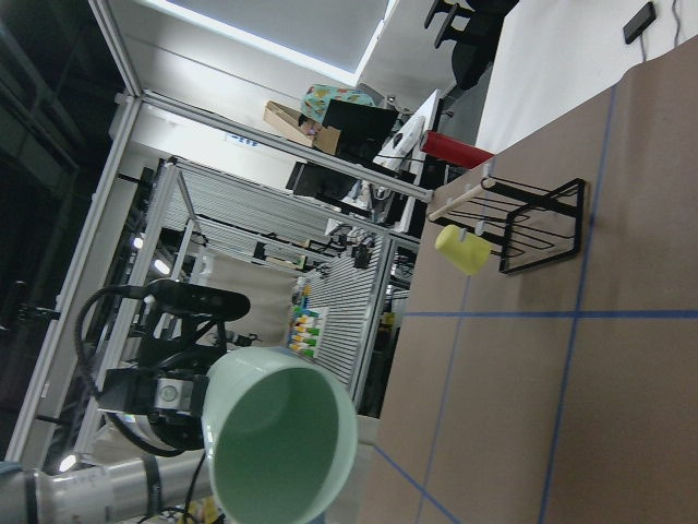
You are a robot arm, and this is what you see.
In camera coordinates, the spot at (x=620, y=49) has a depth of 103 centimetres.
Comparing the spot at (x=429, y=200) with the spot at (x=570, y=493), the nearer to the camera is the spot at (x=570, y=493).
The spot at (x=604, y=481) sits 63 centimetres from the camera.
The spot at (x=455, y=149) is farther from the camera than the spot at (x=539, y=502) by 68 centimetres.
The spot at (x=361, y=259) has a depth from the camera of 237 centimetres.
Measured in 3D, the distance from the spot at (x=539, y=502) to the spot at (x=570, y=493) is 7 centimetres.
Between the spot at (x=361, y=259) and the spot at (x=604, y=481), the distance is 178 centimetres.
